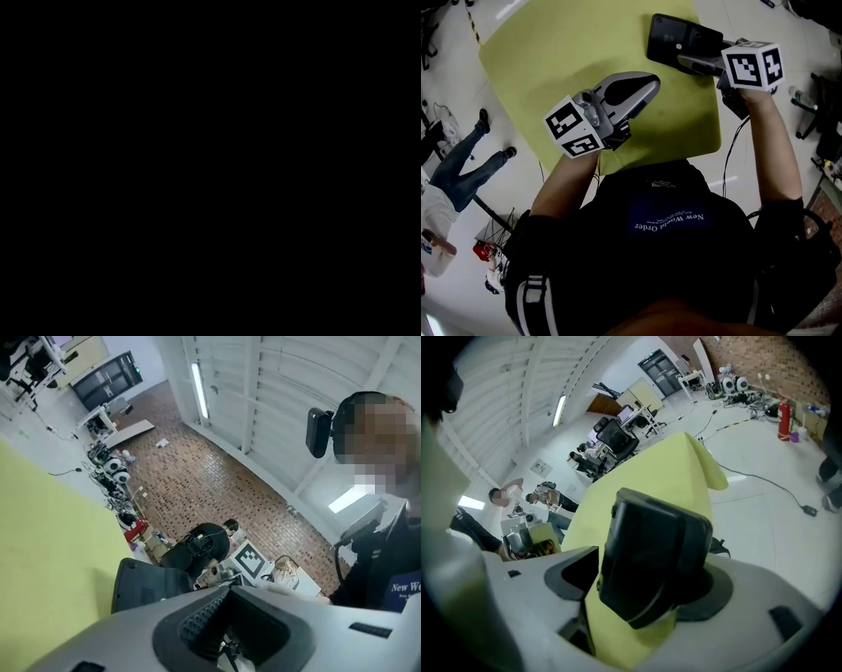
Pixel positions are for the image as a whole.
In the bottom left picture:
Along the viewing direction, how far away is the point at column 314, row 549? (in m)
1.942m
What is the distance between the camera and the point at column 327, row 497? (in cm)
195.5cm
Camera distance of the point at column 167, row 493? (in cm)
291.8cm
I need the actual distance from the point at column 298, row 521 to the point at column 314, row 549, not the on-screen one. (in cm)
63.4cm
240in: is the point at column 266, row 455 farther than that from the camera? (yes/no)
no
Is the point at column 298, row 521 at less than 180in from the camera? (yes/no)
yes
